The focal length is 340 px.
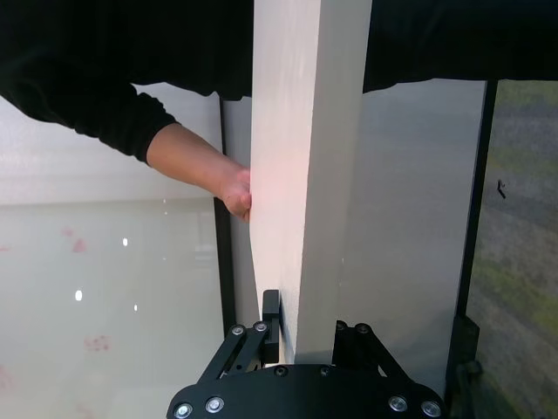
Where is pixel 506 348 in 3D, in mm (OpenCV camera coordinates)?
(858, 503, 1258)

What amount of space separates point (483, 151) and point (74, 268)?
5.355ft

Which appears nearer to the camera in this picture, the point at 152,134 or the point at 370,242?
the point at 152,134

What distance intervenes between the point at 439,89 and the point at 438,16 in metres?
0.798

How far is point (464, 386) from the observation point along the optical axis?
4.750ft

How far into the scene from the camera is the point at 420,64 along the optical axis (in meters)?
0.595

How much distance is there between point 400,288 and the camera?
1459mm

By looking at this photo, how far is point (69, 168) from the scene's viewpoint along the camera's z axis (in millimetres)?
1180

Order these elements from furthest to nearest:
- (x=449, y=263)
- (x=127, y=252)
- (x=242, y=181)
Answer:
(x=449, y=263) > (x=127, y=252) > (x=242, y=181)

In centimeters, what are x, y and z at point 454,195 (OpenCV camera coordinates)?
(72.1, -7.2, 136.6)

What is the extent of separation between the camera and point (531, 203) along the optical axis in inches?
43.90

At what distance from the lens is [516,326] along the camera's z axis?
3.951 feet

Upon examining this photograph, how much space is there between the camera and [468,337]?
1440 mm

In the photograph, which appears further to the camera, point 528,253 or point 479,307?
point 479,307

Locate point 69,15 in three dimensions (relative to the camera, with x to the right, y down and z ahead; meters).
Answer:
(-0.309, -0.297, 0.509)

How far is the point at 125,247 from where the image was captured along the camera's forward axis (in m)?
1.288

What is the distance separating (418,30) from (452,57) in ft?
0.271

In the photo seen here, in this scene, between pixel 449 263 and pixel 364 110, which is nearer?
pixel 364 110

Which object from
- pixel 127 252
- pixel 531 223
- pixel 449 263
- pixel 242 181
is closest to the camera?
pixel 242 181

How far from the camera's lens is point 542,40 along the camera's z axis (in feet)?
1.809

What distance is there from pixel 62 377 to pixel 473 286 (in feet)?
5.839

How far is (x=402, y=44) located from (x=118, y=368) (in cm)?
155.7

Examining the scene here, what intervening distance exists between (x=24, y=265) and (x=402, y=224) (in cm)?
146.9
